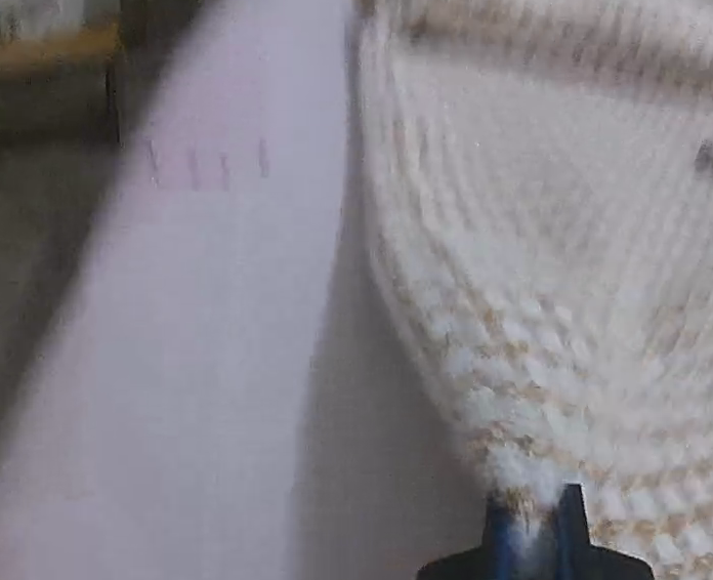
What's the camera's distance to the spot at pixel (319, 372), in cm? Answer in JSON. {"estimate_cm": 19.8}
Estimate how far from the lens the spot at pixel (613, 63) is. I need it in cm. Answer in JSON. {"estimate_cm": 35.2}
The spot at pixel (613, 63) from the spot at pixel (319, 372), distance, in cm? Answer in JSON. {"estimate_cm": 28.1}
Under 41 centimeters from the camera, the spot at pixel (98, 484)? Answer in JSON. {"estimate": true}
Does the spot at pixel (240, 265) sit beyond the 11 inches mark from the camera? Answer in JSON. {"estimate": false}
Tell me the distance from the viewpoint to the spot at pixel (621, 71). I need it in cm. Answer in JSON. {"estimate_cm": 35.3}
